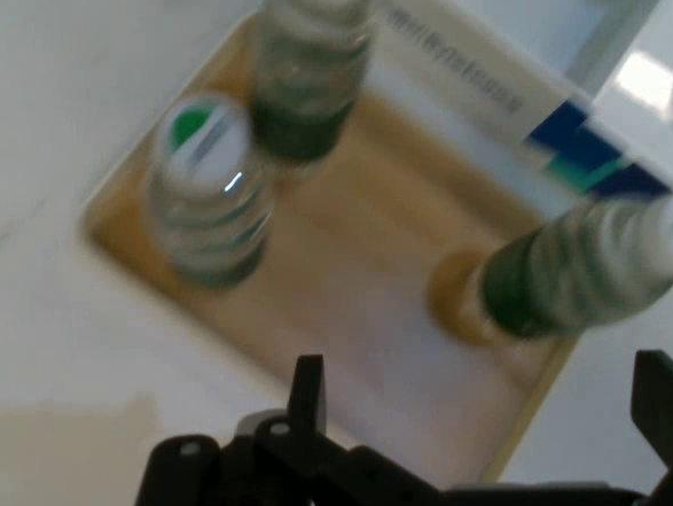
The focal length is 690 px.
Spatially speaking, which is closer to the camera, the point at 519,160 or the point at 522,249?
the point at 522,249

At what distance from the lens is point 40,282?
40.7cm

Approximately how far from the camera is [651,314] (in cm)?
45.8

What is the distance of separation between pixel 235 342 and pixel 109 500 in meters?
0.108

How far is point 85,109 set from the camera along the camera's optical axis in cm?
43.6

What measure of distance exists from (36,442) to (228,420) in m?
0.104

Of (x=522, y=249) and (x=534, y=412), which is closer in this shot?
(x=522, y=249)

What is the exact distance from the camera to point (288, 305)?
424mm

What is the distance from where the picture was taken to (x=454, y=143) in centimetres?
46.3

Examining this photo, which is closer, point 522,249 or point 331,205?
point 522,249

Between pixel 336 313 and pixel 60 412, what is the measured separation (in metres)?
0.166

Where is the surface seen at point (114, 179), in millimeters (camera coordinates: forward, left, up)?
(426, 135, 45)

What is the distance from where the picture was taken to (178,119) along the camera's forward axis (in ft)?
0.841

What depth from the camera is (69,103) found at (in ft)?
1.429

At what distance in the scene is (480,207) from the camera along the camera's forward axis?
45.8cm

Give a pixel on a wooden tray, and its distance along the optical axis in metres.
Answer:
[360, 311], 0.430 metres

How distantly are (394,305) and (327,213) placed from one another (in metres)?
0.073

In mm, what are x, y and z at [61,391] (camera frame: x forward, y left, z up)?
(395, 154, -78)
